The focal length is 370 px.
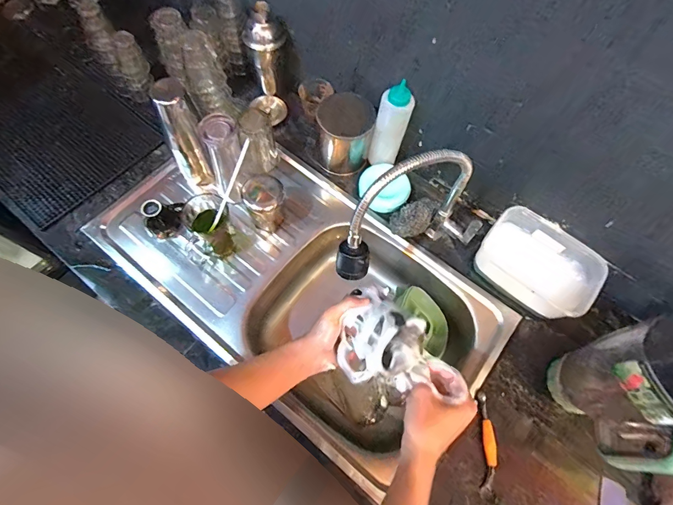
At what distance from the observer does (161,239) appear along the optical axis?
27.81 inches

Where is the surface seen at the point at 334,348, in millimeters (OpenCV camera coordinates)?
(-3, 138, 526)

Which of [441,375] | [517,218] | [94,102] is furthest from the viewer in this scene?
[94,102]

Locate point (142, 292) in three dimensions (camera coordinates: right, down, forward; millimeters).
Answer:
(-351, 72, 662)

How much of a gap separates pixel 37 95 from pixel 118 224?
51.9 cm

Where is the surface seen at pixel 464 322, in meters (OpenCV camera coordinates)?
(0.238, 0.130, 0.681)

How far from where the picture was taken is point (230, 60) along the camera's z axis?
84.3 cm

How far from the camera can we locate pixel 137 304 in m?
0.66

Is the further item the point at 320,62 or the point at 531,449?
the point at 320,62

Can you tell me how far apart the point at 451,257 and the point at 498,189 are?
155mm

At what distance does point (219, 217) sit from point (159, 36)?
1.236 feet

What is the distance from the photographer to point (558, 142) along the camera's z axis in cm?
56.0

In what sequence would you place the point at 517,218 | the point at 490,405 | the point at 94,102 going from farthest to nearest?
the point at 94,102 → the point at 517,218 → the point at 490,405

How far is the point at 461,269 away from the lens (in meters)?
0.73

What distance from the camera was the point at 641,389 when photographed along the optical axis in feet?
1.43

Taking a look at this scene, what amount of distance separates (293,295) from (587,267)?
553 millimetres

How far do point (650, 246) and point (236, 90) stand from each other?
86.9cm

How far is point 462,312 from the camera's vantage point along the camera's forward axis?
0.69 m

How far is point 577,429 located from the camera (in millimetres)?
603

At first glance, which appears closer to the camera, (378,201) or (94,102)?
(378,201)

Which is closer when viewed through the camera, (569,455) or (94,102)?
(569,455)

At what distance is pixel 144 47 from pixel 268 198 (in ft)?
2.62

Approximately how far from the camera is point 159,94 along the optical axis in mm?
610
